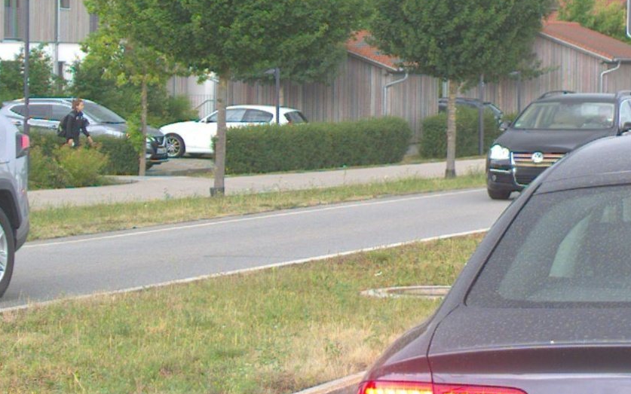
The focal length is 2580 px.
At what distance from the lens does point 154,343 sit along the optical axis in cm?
1418

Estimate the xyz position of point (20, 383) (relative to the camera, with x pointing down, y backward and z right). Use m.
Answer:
(0.89, -12.33, -1.41)

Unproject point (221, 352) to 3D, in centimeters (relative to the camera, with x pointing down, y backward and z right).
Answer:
(82, -1379, -50)

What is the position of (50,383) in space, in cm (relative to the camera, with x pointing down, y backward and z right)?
(89, -1246, -128)

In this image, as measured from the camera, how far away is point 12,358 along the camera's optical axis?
1316 cm

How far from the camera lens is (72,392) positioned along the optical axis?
12224mm

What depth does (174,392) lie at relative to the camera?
12.0m

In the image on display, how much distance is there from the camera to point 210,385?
12393mm

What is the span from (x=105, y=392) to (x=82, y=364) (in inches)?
41.2

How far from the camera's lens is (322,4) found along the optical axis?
133ft

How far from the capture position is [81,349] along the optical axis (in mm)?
13872

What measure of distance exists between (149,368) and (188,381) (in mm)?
335

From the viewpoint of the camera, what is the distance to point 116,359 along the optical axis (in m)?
13.3

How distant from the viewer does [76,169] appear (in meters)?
47.0
